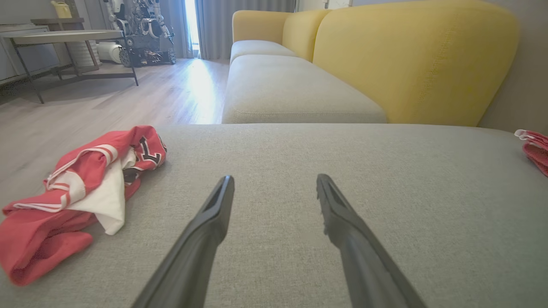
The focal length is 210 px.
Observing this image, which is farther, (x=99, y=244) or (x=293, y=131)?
(x=293, y=131)

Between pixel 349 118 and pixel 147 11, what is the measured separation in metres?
3.317

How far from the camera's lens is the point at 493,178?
0.327 m

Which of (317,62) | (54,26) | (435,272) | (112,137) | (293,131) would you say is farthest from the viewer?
(54,26)

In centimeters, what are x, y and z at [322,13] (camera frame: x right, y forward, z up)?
(35.2, 149.4, 109.1)

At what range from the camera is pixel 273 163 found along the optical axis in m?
0.333

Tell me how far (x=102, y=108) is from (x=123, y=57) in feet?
5.574

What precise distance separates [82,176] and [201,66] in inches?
119.76

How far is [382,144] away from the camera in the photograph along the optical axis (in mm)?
399

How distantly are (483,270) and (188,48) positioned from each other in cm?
397.1

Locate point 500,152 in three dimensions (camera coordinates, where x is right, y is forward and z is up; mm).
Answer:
(471, 412, 23)

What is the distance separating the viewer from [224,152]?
35.8 centimetres

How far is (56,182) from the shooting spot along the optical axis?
0.247 meters

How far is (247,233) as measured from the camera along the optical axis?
0.229m

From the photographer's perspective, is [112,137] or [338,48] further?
[338,48]

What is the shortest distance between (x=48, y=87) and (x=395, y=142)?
2.723m

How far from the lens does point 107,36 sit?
1.654m

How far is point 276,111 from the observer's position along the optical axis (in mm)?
654

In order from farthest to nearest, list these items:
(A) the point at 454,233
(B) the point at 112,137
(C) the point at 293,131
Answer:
(C) the point at 293,131 → (B) the point at 112,137 → (A) the point at 454,233

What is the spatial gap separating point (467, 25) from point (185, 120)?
1400 millimetres

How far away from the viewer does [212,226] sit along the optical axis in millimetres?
76

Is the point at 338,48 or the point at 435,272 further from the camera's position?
the point at 338,48

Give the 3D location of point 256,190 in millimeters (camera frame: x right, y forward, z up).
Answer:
(-23, 280, -37)
